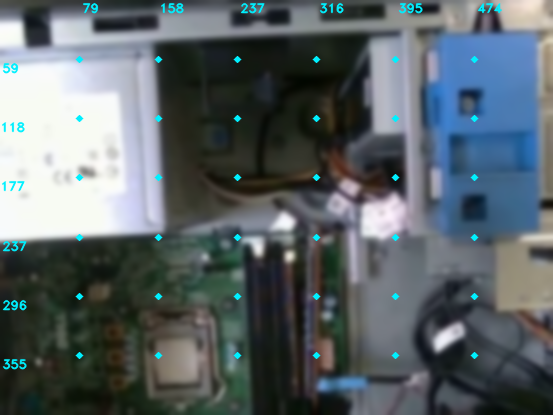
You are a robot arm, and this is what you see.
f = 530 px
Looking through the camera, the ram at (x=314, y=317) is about 36.2 cm away.
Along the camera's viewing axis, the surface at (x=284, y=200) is 38.2 cm out.
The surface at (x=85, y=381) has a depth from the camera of 37.1 cm.
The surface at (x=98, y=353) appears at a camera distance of 37.1 cm.
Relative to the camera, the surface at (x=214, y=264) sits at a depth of 37.1 cm.
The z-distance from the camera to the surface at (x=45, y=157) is 22.8 cm.
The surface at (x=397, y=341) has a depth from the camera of 39.0 cm.
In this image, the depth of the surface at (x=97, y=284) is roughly 37.1 cm.
